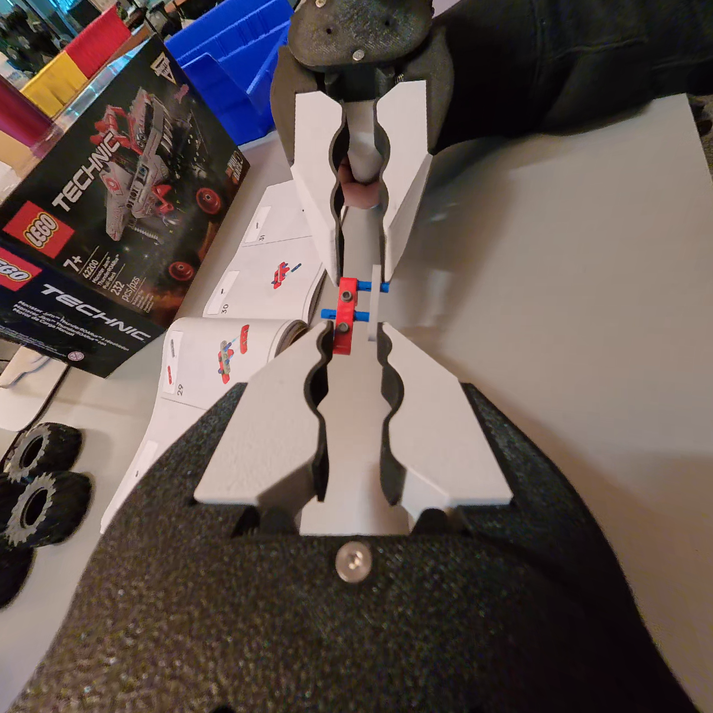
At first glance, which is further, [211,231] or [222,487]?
[211,231]

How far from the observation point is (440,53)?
15.0cm

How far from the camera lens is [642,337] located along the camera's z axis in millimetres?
148

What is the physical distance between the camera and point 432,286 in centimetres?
21.0

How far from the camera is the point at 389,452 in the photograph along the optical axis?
0.07m

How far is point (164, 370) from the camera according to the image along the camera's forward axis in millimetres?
261

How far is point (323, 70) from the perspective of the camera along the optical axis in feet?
0.51

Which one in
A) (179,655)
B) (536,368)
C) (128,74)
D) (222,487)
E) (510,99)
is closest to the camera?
(179,655)

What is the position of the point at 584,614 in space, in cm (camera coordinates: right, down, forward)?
(3.6, 4.0, 4.7)

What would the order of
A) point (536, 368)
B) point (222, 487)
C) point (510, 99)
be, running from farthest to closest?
point (510, 99)
point (536, 368)
point (222, 487)

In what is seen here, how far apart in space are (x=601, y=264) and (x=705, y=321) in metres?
0.05

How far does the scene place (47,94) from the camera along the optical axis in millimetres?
1283

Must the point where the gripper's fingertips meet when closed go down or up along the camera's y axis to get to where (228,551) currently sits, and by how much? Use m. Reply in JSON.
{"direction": "down", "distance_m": 0.048}

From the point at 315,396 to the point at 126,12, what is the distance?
19.190 ft

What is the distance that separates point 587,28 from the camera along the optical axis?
0.18m

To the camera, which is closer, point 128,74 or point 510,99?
point 510,99

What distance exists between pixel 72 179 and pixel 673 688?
1.280 feet

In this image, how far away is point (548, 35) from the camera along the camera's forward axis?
0.18 meters

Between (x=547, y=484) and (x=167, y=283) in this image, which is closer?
(x=547, y=484)

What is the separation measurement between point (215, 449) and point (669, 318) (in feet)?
0.68

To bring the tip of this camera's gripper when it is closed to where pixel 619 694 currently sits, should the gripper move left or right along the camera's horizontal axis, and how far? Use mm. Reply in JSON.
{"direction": "right", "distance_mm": 33}

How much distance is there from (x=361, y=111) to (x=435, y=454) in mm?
194

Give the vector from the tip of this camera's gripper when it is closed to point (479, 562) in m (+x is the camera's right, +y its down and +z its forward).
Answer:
(0.021, 0.049, -0.103)

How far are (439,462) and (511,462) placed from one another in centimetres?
1.7

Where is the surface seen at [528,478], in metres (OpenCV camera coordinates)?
(0.039, 0.028, 0.067)

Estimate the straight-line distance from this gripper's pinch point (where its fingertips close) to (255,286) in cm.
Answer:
16.9

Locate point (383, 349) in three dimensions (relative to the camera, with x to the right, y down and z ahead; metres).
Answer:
(0.011, -0.003, 0.124)
